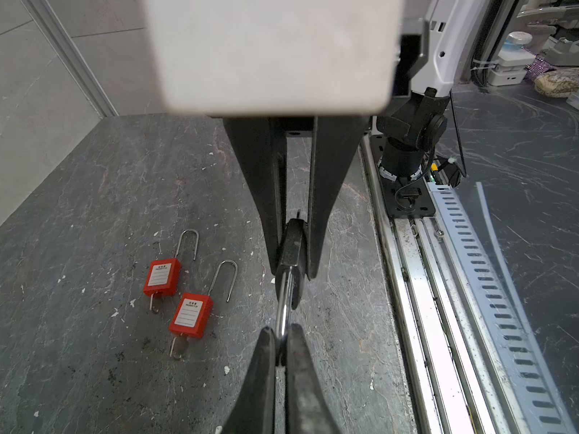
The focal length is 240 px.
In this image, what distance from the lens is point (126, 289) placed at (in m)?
0.359

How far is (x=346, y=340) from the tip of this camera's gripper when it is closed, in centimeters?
23.1

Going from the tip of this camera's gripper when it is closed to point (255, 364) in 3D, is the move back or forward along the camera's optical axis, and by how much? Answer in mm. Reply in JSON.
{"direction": "back", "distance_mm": 22}

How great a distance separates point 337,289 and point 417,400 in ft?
0.427

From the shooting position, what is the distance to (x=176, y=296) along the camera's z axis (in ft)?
1.138

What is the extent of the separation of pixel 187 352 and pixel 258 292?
10.7 centimetres

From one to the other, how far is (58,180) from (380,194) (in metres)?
0.686

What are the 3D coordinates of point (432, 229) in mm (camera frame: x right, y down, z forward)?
(214, 16, 374)

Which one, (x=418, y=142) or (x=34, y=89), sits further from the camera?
(x=34, y=89)

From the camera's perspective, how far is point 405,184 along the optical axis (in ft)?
1.360

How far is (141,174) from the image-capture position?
515mm

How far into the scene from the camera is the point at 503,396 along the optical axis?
0.840 ft

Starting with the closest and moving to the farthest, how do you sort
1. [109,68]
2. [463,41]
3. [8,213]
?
[463,41]
[8,213]
[109,68]

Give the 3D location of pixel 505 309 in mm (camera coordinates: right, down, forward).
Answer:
(255, 102, 302)

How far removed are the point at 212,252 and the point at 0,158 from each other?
503mm

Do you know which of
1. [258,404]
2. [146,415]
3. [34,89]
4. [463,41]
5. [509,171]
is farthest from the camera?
[34,89]

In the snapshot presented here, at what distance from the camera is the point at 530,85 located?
1.869 ft

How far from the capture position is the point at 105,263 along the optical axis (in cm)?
38.8

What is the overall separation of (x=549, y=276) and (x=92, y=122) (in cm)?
101.7

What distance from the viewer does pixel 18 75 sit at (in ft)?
1.634

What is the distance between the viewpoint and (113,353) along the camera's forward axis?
30.7 cm

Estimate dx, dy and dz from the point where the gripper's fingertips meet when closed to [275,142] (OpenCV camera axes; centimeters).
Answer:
(-0.2, -7.6, 0.3)

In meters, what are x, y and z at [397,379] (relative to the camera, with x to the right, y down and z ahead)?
(0.116, 0.162, 0.273)

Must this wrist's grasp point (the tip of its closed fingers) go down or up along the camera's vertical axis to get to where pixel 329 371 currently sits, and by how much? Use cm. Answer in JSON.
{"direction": "down", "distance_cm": 11.4}

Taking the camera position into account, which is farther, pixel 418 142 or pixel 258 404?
pixel 418 142

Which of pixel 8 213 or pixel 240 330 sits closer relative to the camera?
pixel 240 330

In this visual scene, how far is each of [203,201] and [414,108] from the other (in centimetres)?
36.7
